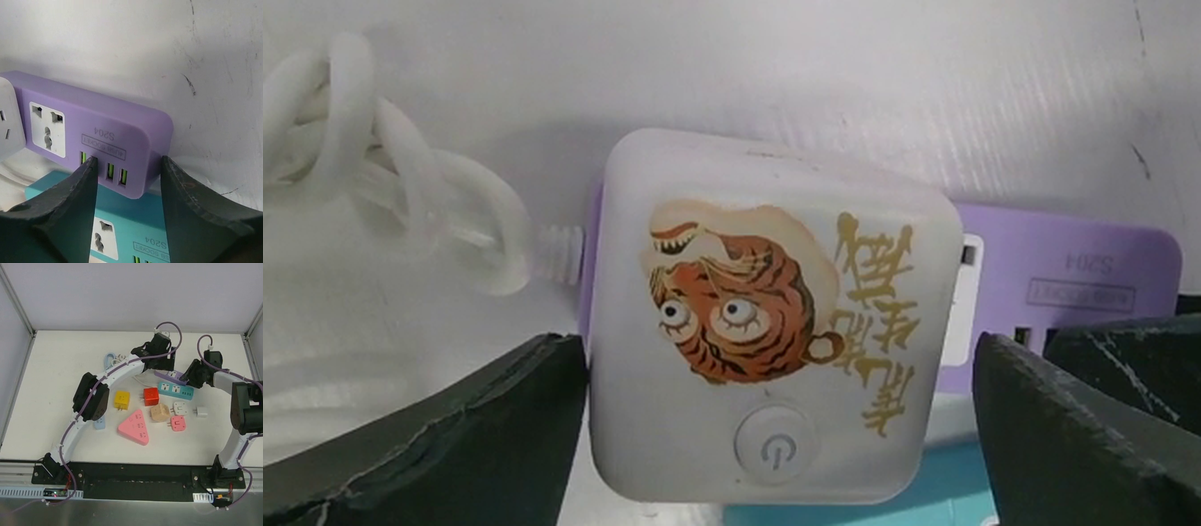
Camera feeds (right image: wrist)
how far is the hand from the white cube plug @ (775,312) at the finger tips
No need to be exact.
3 centimeters, roughly.
